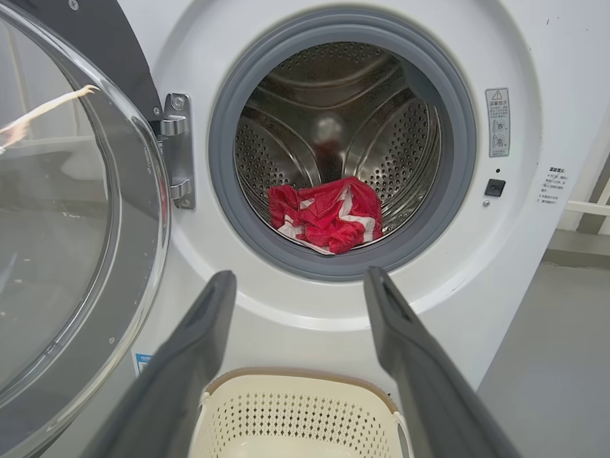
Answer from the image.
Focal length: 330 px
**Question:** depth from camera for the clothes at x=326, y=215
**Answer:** 52.5 centimeters.

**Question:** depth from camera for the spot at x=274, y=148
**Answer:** 67.2 centimeters.

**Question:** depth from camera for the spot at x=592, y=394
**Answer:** 67.1 centimeters.

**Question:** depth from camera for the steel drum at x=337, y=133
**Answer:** 66.2 centimeters.

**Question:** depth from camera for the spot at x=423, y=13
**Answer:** 31.4 centimeters.

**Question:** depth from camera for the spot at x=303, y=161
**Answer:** 69.0 centimeters.

